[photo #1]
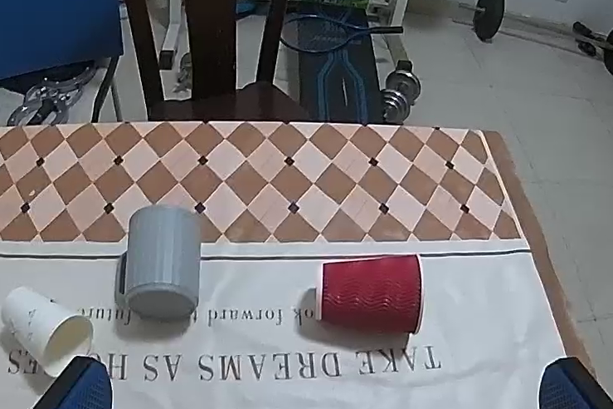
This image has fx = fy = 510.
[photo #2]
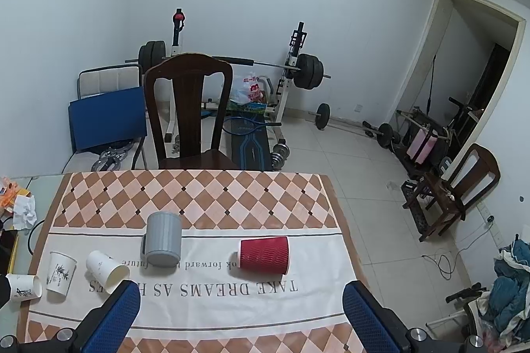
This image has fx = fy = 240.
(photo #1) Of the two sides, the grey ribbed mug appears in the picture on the left.
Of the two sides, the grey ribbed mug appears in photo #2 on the left.
